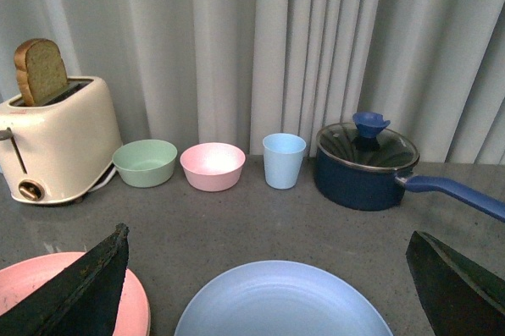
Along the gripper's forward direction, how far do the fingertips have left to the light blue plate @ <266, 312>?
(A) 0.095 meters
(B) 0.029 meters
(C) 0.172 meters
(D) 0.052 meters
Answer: C
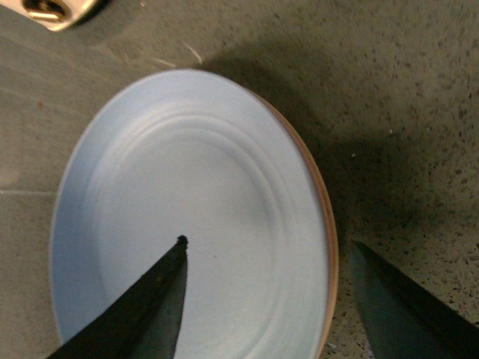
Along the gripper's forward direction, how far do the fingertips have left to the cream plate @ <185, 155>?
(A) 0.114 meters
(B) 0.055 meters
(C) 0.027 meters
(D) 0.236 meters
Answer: A
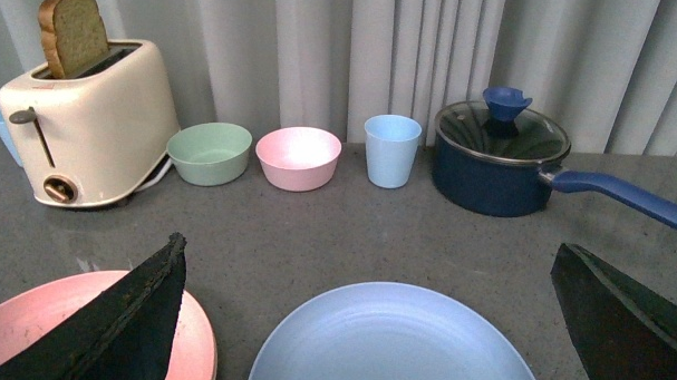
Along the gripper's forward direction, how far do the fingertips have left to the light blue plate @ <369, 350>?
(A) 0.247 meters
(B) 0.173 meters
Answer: B
